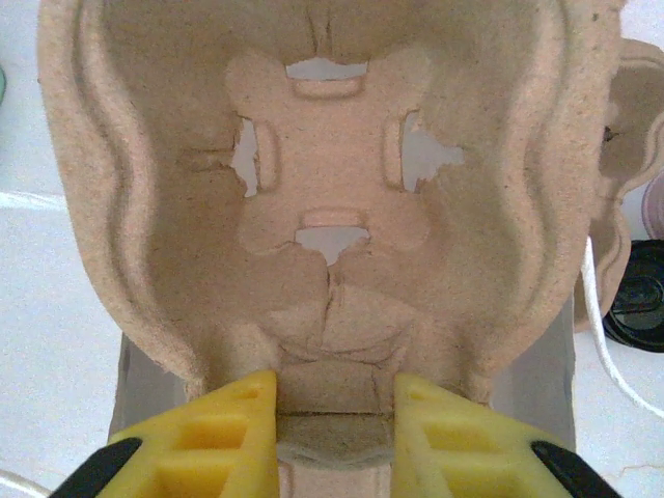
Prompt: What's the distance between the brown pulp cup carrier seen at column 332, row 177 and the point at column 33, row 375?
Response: approximately 16.0 inches

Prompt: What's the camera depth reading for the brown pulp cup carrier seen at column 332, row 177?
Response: approximately 4.6 inches

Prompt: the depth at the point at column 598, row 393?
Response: approximately 14.1 inches

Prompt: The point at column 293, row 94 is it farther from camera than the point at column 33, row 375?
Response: nope

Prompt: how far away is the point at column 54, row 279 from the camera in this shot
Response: approximately 15.1 inches

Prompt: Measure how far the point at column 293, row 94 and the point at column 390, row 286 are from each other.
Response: approximately 2.3 inches

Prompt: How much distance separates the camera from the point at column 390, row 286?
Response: approximately 4.2 inches

